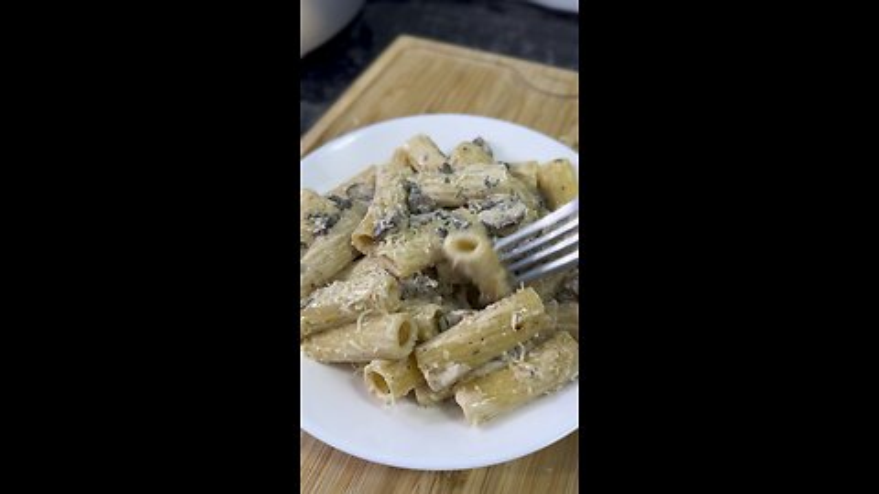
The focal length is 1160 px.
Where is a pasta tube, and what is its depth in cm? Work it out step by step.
Position in the image: (480, 339)
Edge pixels: (422, 372), (541, 302)
Span in the image = sqrt((541 - 422)^2 + (372 - 302)^2) = 138 px
Physical span: about 6.2 cm
Depth = focal length * physical span / span in the image = 1160 * 6.2 / 138 = 52.1 cm
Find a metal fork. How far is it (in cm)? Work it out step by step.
Position in the image: (542, 246)
Edge pixels: (508, 269), (579, 220)
Span in the image = sqrt((579 - 508)^2 + (269 - 220)^2) = 86 px
Physical span: about 4.1 cm
Depth = focal length * physical span / span in the image = 1160 * 4.1 / 86 = 55.3 cm
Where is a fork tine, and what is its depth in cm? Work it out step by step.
Position in the image: (539, 225)
Edge pixels: (495, 249), (579, 204)
Span in the image = sqrt((579 - 495)^2 + (249 - 204)^2) = 95 px
Physical span: about 4.6 cm
Depth = focal length * physical span / span in the image = 1160 * 4.6 / 95 = 56.2 cm
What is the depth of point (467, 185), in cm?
58.7
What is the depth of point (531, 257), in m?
0.555
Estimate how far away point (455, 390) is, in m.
0.531
